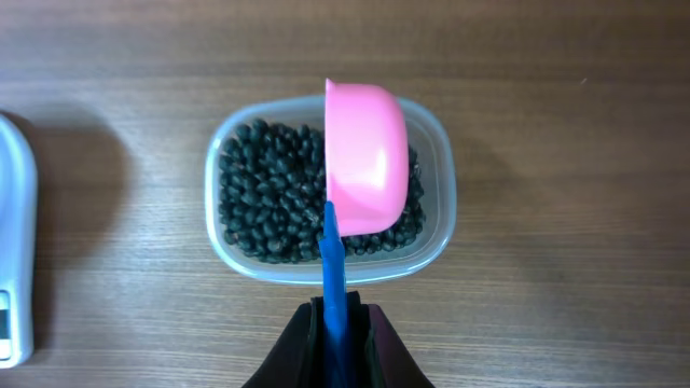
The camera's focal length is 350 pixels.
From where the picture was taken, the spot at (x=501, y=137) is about 30.0 cm away.
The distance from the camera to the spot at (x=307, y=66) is 31.1 cm.
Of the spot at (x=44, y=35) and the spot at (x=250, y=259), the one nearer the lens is the spot at (x=250, y=259).
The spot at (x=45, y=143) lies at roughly 30.7 cm from the camera.
